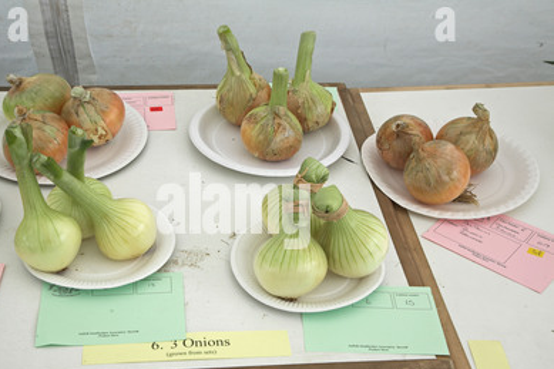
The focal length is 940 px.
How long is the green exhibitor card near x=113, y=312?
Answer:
around 15.3 centimeters
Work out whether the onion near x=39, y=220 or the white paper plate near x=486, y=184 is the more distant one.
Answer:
the white paper plate
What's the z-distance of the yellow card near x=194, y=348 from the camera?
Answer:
around 95.0 centimeters
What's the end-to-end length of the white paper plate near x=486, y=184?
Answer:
around 20.2 centimeters
